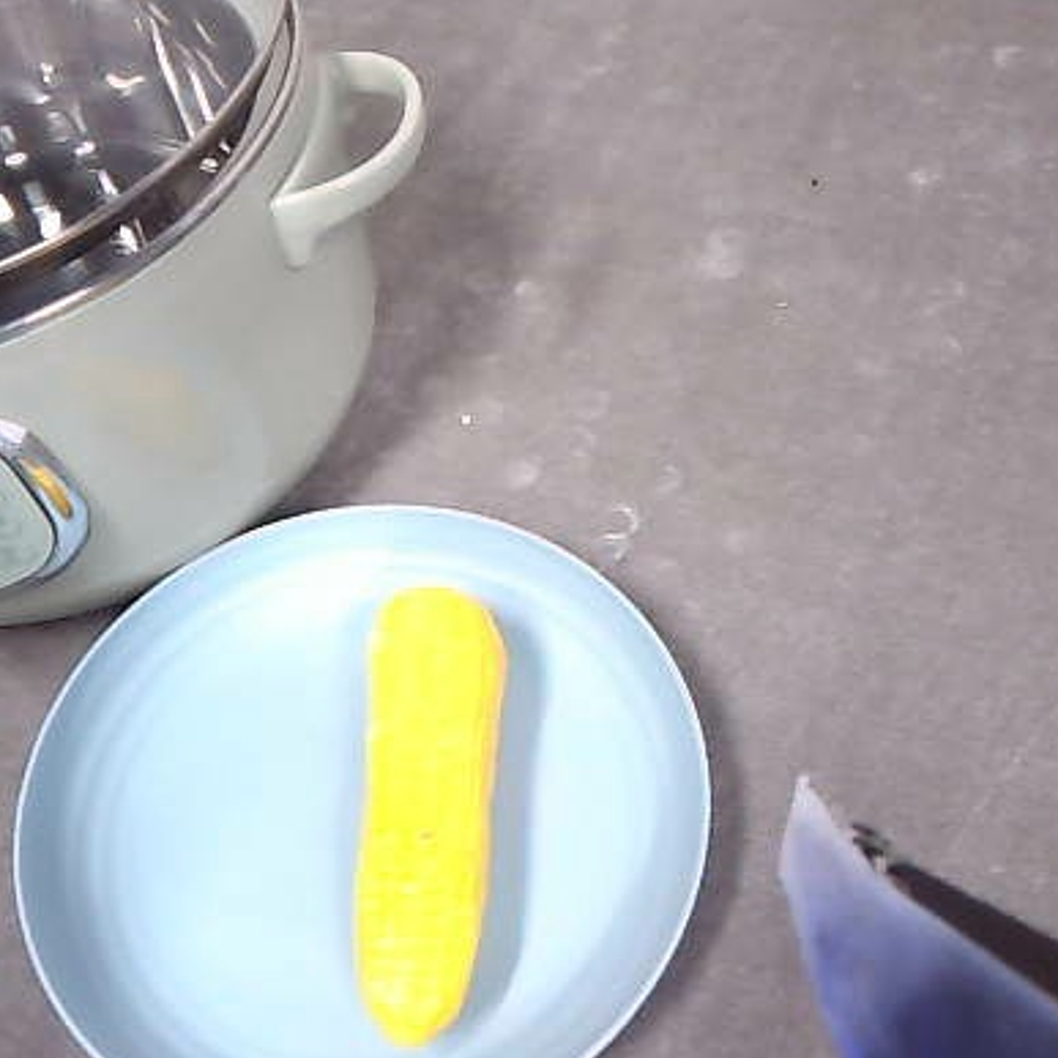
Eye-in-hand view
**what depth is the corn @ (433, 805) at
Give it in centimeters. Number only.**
32.9

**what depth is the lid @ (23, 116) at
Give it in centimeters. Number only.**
48.7

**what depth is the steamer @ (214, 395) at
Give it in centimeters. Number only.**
37.0

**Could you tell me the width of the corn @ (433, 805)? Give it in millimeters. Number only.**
34

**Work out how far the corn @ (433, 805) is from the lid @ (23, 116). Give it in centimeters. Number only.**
33.0

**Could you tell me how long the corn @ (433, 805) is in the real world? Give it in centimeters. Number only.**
12.9

